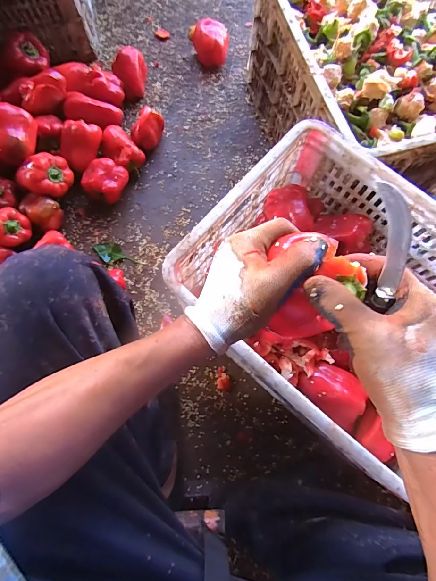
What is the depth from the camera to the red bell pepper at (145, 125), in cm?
78.4
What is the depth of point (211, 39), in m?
0.824
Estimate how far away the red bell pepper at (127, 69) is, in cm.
83.2
